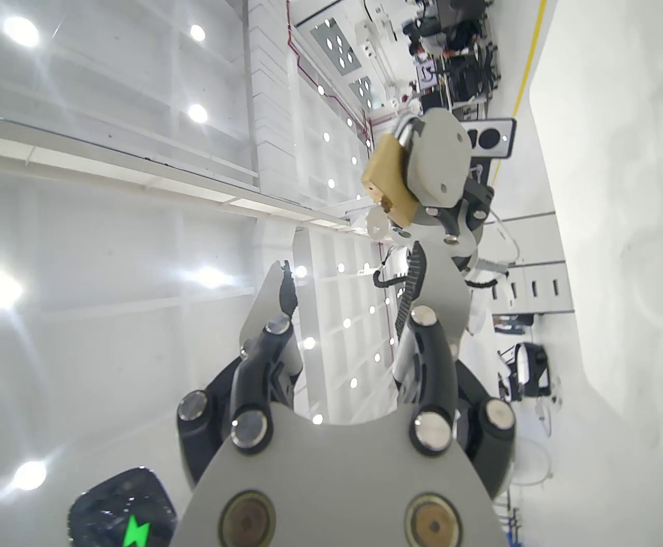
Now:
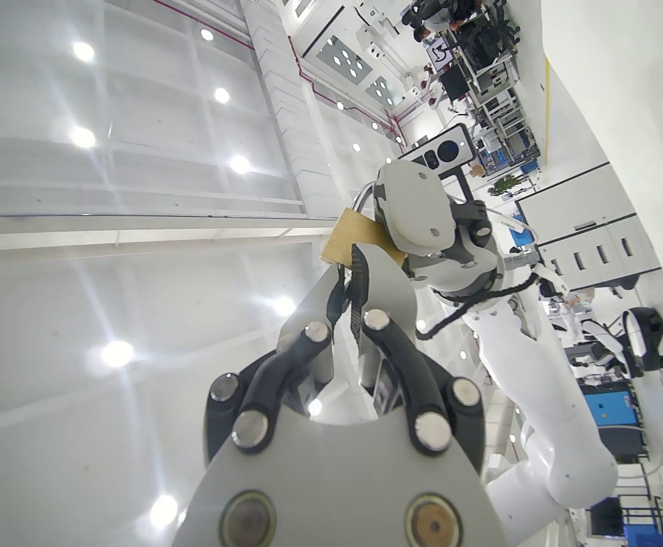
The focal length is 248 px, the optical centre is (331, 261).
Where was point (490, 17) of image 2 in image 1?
[479, 58]
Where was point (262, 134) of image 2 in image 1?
[231, 90]
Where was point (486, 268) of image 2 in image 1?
[462, 252]
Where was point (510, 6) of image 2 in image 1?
[499, 54]
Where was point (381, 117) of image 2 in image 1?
[357, 116]
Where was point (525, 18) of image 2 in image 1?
[508, 69]
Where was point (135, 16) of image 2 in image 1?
out of view
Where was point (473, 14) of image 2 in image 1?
[466, 49]
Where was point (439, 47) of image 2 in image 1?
[428, 68]
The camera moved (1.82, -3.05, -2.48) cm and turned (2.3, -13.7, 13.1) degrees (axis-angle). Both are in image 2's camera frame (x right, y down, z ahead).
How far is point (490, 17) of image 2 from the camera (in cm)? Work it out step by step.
Match in image 1: (479, 58)
Lens distortion: too large to triangulate
Depth by eye ≈ 306.6 cm
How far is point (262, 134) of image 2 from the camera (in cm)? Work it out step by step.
Match in image 1: (231, 90)
Lens distortion: too large to triangulate
Depth by eye ≈ 493.9 cm
